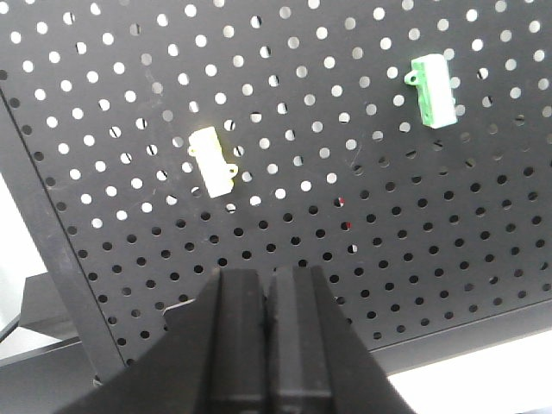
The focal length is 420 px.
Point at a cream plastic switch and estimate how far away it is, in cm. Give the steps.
Position in the image: (217, 172)
Opposite edges: (197, 130), (229, 192)
Size in pixels = √((229 − 197)² + (192 − 130)²) = 70 px
True size ≈ 3.8 cm
Depth = focal length × true size / size in pixels = 420 × 3.8 / 70 = 22.8 cm
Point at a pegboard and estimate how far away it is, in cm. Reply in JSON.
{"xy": [424, 222], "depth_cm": 25.8}
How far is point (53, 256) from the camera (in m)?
0.259
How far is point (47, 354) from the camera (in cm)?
31.1
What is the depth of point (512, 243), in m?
0.262
